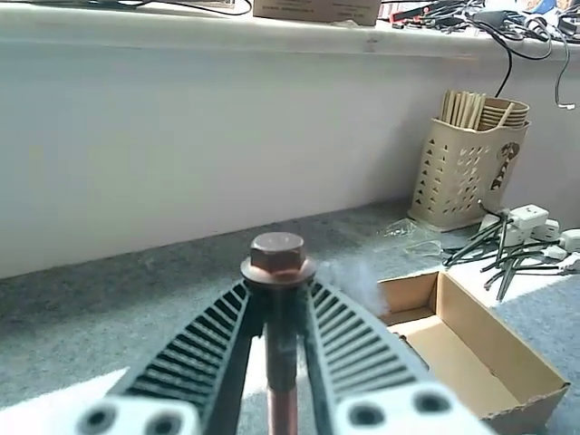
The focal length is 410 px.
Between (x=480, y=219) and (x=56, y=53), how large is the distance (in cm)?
60.5

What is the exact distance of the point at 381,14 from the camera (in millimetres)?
635

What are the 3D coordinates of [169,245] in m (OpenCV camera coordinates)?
(-0.155, 0.036, 0.526)

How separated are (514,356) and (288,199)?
338mm

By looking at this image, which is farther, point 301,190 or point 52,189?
point 301,190

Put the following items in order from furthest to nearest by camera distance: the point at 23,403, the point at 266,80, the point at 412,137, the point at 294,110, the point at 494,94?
the point at 494,94 > the point at 412,137 > the point at 294,110 > the point at 266,80 > the point at 23,403

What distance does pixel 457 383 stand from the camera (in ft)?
1.20

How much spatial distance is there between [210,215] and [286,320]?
437 mm

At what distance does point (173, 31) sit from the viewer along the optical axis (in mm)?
381

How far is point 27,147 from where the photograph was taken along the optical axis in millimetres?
397

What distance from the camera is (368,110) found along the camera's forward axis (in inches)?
22.97

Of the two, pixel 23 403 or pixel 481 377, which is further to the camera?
pixel 481 377

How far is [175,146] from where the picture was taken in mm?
469

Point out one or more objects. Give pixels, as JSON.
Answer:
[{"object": "copper-coloured hex bolt", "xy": [278, 256]}]

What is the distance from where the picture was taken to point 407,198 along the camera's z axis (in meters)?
0.71

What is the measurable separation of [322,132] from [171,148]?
0.675 ft

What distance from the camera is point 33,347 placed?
36.4cm

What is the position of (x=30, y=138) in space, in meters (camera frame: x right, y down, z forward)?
(-0.250, -0.076, 0.395)
